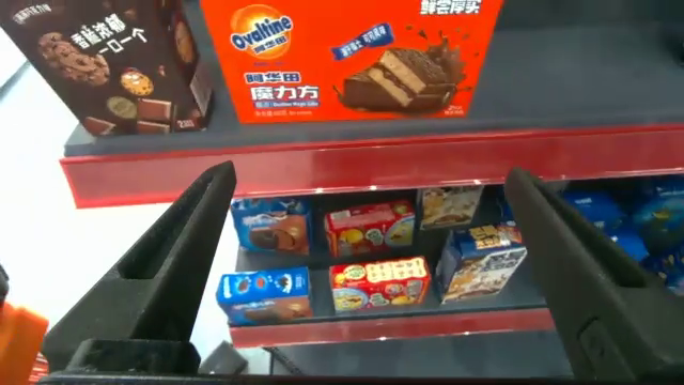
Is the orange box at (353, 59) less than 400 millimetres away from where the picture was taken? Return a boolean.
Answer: True
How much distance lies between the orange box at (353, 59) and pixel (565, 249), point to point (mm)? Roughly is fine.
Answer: 157 millimetres
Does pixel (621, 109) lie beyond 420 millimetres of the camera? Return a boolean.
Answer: False
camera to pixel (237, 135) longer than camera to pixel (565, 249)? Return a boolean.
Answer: True
